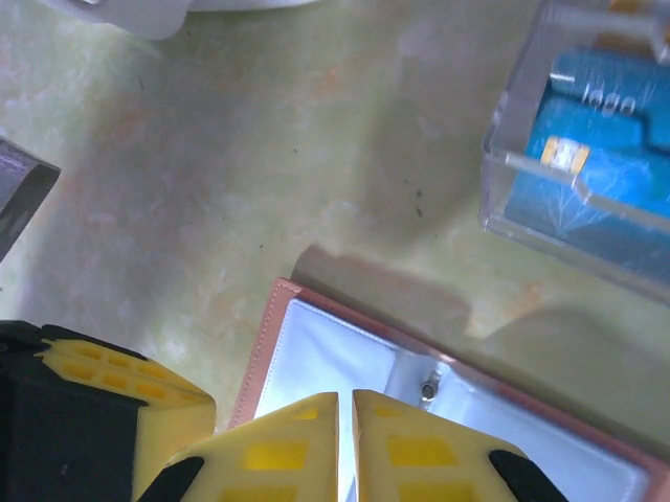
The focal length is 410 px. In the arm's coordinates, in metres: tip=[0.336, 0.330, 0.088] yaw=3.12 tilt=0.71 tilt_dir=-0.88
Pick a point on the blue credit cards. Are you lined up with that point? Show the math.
Blue credit cards: at (602, 157)
Going straight down, the gripper lands at: (433, 361)
Gap right in the image ~ 0.056 m
Gap up in the image ~ 0.060 m
Image right, in the arm's axes = (cos(yaw), sin(yaw)) = (cos(3.12), sin(3.12)) = (-1.000, 0.022)
Image up, in the arm's axes = (-sin(yaw), cos(yaw)) = (-0.022, -1.000)
Move = gap right * image right + gap up * image up = 0.056 * (-1.000, 0.022) + 0.060 * (-0.022, -1.000) = (-0.057, -0.059) m
Goal = tip + move = (0.336, 0.330) + (-0.057, -0.059) = (0.279, 0.271) m
Length of the move = sqrt((-0.057)**2 + (-0.059)**2) = 0.082 m
Lined up (within 0.02 m)? 0.082 >= 0.02, so no
